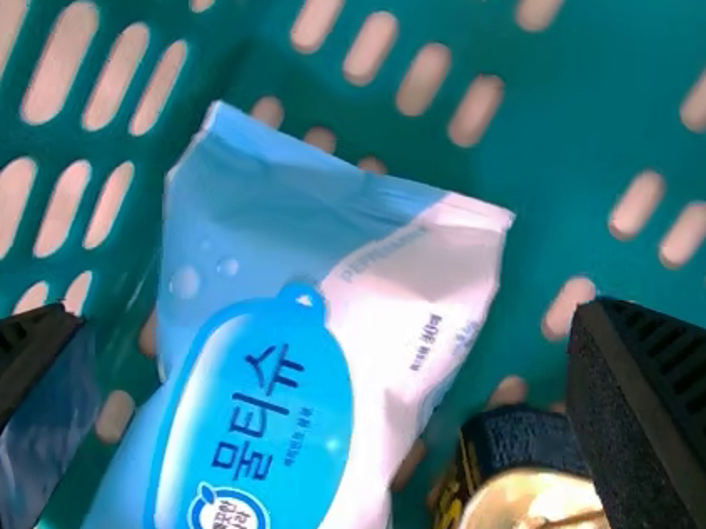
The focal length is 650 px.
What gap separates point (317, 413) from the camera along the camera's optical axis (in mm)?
154

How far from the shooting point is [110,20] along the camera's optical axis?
0.13 meters

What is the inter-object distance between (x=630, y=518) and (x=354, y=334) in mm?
76

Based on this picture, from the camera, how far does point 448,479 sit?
202 mm

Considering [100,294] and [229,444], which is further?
[100,294]

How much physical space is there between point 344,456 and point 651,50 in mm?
141

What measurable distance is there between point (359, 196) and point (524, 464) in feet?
0.26

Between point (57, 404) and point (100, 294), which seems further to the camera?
point (100, 294)

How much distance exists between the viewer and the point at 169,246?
157 mm

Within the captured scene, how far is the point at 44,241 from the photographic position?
0.15m

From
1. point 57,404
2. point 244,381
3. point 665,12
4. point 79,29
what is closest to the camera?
point 57,404

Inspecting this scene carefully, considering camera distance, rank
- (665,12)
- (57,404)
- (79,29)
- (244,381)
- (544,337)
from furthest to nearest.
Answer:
(544,337)
(665,12)
(244,381)
(79,29)
(57,404)

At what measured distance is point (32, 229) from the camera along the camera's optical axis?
14.9 cm

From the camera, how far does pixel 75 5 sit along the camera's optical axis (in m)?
0.12

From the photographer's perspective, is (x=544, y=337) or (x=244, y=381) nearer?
(x=244, y=381)

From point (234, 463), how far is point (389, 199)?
2.97 inches

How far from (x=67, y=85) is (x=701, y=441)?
0.13 m

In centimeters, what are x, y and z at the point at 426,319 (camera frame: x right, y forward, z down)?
(1.7, 15.2, 1.3)

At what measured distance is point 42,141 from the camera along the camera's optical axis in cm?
13.5

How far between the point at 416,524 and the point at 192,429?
0.10 meters

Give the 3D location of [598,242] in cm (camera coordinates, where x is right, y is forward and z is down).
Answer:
(7.5, 19.6, -0.7)

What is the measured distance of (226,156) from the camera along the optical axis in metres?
0.17

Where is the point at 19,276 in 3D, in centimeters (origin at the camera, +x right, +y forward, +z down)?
(-7.8, 15.4, 0.3)
